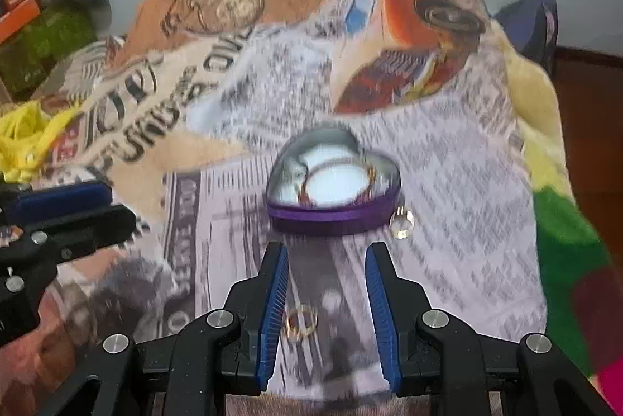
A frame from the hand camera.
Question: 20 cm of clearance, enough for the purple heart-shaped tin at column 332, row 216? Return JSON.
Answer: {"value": true}

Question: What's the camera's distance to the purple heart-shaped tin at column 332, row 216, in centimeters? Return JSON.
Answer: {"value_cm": 23.4}

